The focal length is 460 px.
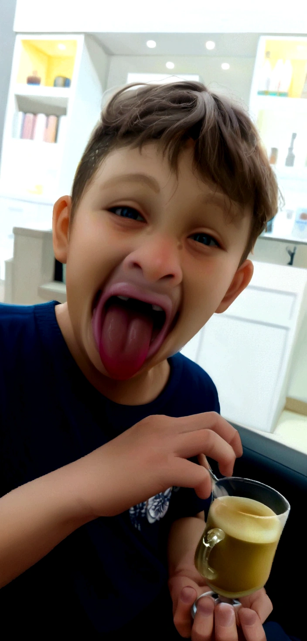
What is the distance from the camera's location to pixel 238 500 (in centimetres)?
48

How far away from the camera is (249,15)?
245 centimetres

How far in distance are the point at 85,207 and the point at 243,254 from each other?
0.19m

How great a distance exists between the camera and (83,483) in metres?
0.39

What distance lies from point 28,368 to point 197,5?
110 inches

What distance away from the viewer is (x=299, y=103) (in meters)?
2.38

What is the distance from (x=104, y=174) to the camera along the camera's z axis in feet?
1.48

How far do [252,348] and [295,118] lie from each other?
129cm

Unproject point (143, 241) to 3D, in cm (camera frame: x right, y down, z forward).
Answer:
(-1, -7, 41)

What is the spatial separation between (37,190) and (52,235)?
2882 millimetres

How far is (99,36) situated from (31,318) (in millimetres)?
2966

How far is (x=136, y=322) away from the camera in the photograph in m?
0.43

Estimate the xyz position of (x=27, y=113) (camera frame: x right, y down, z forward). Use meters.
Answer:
(-0.88, -1.45, 3.20)

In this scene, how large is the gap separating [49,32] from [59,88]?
367 millimetres

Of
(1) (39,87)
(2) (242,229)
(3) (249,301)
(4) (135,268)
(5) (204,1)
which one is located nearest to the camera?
(4) (135,268)

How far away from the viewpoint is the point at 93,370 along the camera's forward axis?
553 millimetres

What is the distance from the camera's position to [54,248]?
0.54 meters

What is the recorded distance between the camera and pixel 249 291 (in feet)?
6.83

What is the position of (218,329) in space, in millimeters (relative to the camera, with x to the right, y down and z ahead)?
(304, 42, 2154)

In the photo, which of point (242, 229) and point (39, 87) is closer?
point (242, 229)

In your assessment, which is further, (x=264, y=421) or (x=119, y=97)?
(x=264, y=421)

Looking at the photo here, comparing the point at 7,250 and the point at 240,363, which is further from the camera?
the point at 7,250

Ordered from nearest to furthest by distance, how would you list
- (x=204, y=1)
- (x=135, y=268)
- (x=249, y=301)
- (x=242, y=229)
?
(x=135, y=268), (x=242, y=229), (x=249, y=301), (x=204, y=1)
